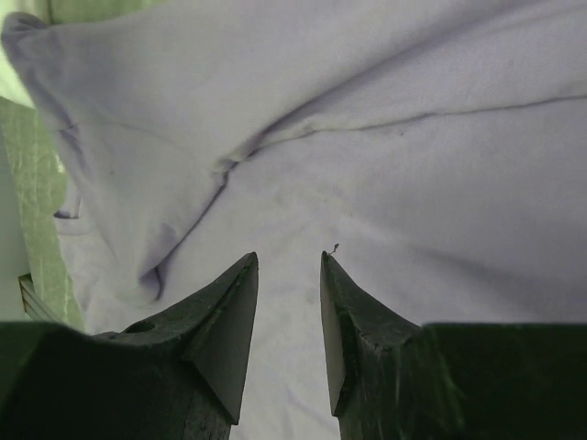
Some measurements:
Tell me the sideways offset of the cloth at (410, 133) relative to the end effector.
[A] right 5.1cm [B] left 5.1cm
A
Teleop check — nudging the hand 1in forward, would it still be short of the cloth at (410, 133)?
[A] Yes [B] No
A
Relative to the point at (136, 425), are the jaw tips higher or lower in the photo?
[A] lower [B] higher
B
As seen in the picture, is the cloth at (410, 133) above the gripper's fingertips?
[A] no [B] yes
B
